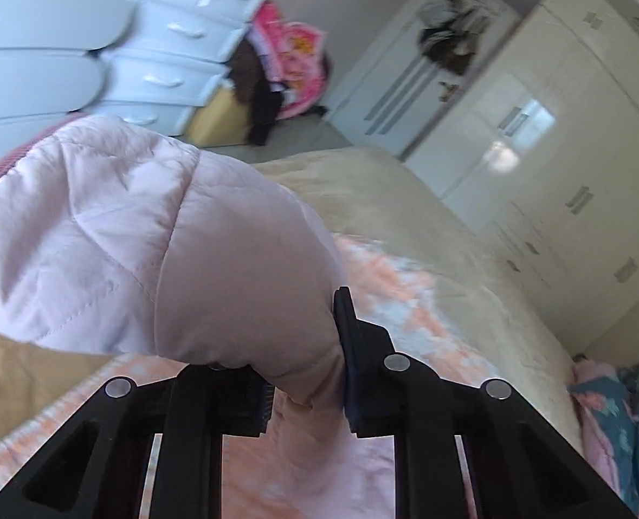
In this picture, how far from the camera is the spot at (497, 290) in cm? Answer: 116.6
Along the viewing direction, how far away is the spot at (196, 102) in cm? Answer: 113.9
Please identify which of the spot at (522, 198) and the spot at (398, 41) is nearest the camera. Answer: spot at (522, 198)
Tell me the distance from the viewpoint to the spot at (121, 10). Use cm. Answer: 54.6
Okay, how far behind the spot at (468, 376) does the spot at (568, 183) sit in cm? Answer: 134.3
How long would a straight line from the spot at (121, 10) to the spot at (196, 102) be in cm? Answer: 59.3
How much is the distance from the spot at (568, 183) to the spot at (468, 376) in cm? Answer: 217.6
